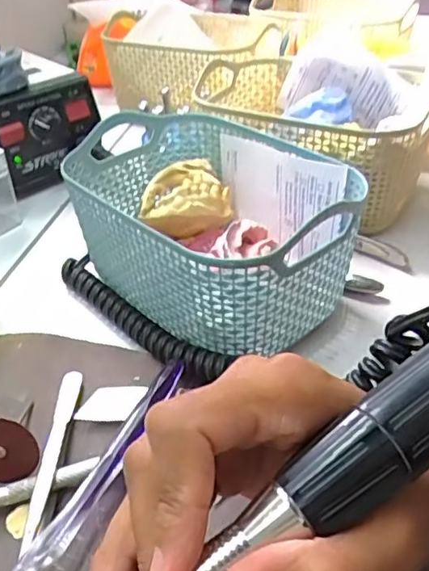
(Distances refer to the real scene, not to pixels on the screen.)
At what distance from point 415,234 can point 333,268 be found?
0.14 m

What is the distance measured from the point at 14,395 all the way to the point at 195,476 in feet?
0.61

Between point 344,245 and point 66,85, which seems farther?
point 66,85

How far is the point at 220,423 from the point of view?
16.1cm

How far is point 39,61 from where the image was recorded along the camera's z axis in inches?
19.36

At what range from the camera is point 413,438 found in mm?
165

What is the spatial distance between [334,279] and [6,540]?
0.20 m

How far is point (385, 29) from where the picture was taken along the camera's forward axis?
0.58 meters

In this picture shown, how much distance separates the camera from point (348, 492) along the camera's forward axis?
0.16 metres

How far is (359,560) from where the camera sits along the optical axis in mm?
151

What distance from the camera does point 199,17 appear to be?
602 mm

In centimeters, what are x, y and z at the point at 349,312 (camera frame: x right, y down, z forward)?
(8.2, 1.6, 35.7)

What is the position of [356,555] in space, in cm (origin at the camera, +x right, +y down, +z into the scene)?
(3.7, 7.0, 15.2)

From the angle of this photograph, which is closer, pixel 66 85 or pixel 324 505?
pixel 324 505

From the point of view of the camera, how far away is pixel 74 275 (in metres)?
0.38

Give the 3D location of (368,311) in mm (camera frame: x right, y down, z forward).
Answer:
(94, 16, 360)

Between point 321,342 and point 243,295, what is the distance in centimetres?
8.3

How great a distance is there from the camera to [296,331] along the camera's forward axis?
318 mm

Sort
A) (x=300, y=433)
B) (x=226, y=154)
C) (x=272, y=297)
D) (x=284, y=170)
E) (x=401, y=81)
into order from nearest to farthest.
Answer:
(x=300, y=433) → (x=272, y=297) → (x=284, y=170) → (x=226, y=154) → (x=401, y=81)

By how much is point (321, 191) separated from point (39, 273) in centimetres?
31.9

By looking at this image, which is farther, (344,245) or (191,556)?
(344,245)

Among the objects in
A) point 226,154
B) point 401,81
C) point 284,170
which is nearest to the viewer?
point 284,170

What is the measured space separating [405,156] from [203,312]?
0.615ft
